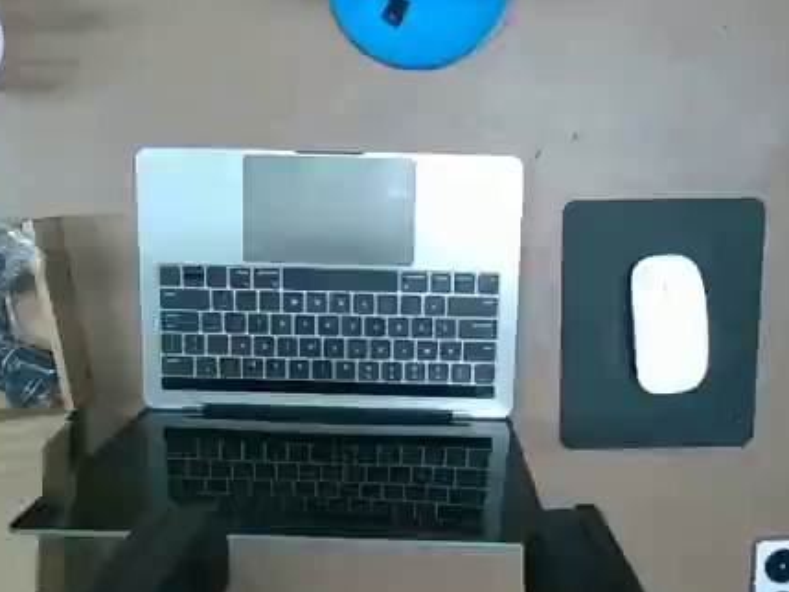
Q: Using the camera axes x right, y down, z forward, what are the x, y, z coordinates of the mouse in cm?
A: (19.5, 1.9, 55.6)
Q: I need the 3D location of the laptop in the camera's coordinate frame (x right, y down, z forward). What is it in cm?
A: (-7.3, 0.9, 57.5)
